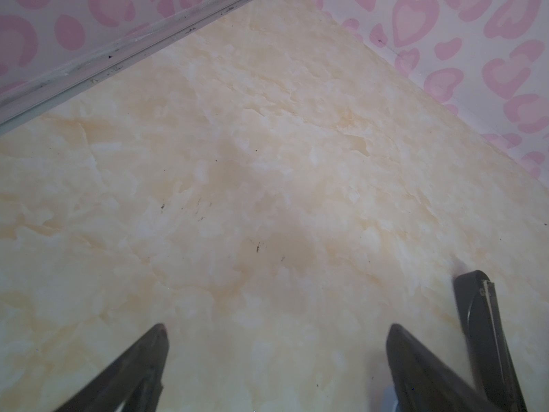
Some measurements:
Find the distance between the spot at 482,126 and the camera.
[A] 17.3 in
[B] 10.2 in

A

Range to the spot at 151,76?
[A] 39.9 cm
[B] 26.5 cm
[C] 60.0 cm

B

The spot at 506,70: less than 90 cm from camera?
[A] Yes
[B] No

A

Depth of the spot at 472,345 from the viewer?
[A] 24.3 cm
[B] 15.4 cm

A

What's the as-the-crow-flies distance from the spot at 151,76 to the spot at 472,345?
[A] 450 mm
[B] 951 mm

A

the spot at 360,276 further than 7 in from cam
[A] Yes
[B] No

A

